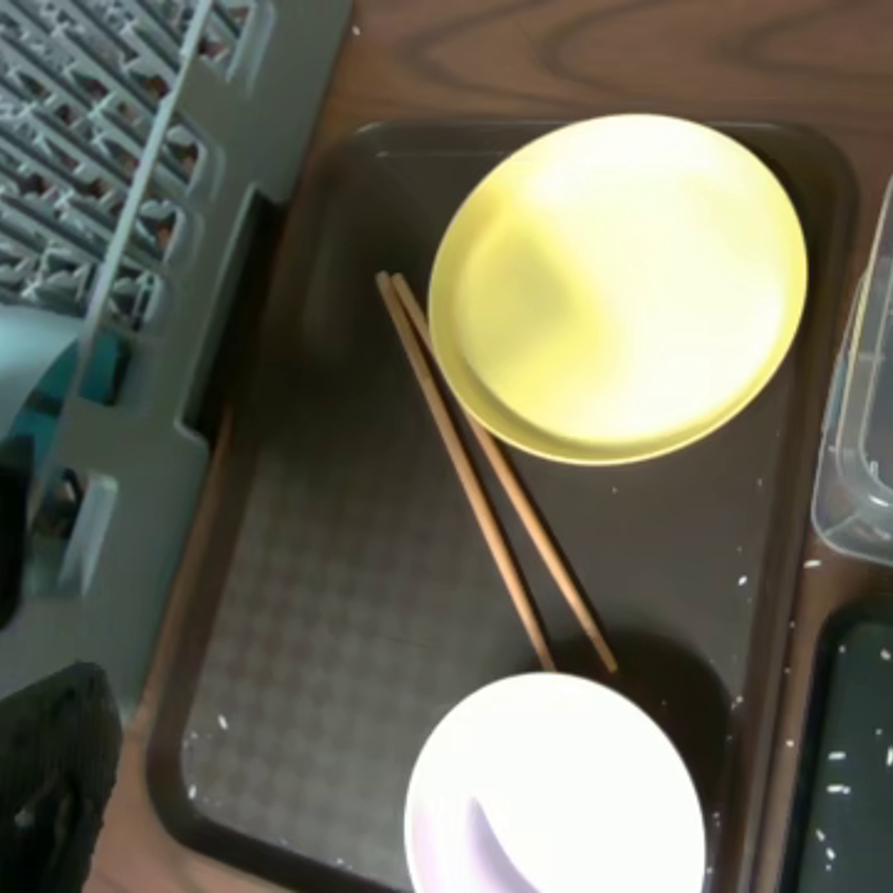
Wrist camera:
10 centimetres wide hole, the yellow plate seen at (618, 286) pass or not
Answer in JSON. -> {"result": false}
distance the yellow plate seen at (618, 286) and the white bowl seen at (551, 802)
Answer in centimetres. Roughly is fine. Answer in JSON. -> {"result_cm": 25}
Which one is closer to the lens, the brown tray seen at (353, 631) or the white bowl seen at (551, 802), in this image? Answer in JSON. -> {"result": "white bowl"}
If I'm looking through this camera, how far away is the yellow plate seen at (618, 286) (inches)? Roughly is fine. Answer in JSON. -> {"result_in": 16}
